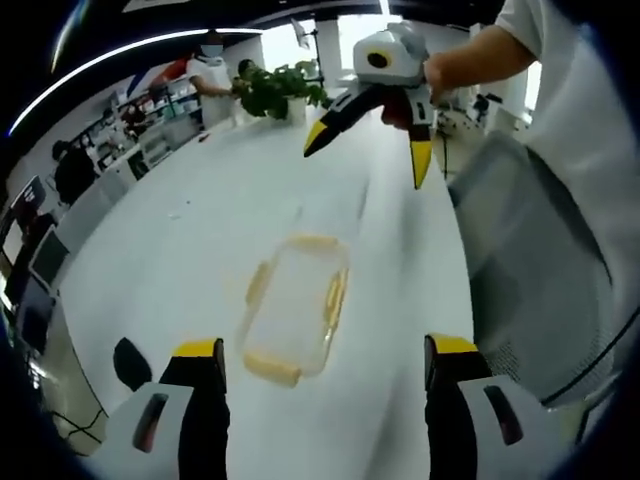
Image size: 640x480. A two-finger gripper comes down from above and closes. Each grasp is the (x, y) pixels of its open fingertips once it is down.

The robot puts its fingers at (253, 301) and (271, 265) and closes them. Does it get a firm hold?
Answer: No

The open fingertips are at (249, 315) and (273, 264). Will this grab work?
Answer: Yes

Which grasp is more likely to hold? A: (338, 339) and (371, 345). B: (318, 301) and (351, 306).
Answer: B

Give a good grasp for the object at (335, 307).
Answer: [[320, 300], [349, 304]]

